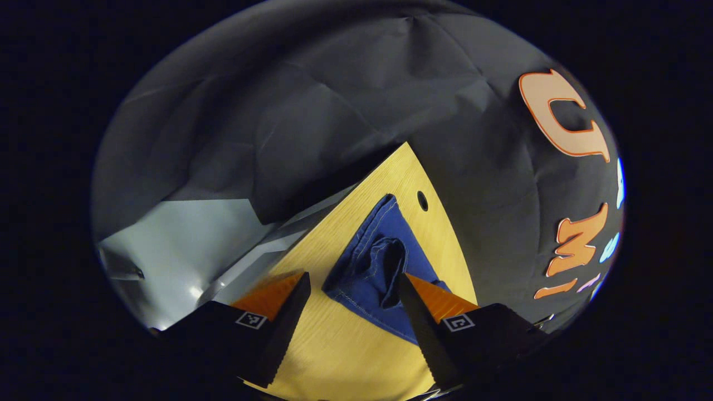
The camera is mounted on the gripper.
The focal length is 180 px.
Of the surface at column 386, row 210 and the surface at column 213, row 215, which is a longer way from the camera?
The surface at column 213, row 215
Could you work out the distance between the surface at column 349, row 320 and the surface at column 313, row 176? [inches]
About 23.1 in
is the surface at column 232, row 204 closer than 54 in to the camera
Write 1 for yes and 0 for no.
1
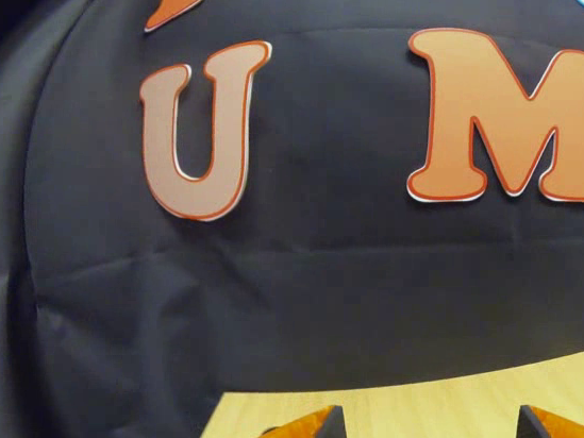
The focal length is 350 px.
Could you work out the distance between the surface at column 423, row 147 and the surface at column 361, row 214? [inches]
About 5.9 in
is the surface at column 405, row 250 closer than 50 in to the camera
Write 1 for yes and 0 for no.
1
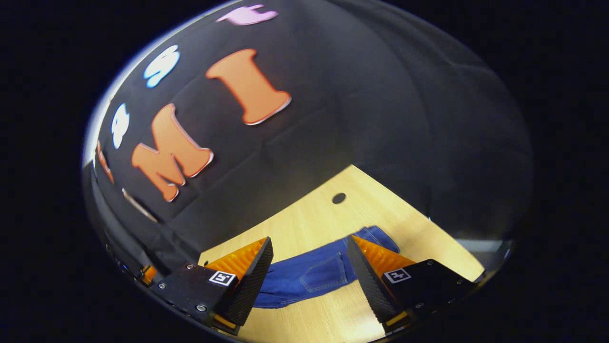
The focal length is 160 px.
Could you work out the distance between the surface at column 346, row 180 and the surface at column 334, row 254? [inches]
About 9.1 in
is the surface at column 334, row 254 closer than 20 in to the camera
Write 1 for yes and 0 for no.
1
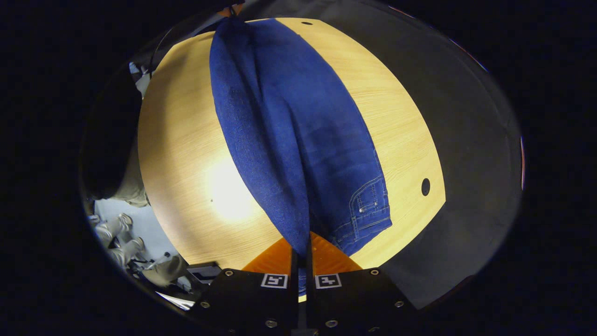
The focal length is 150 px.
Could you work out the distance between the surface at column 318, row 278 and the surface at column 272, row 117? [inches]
About 8.7 in
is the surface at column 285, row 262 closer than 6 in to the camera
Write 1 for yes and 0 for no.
1
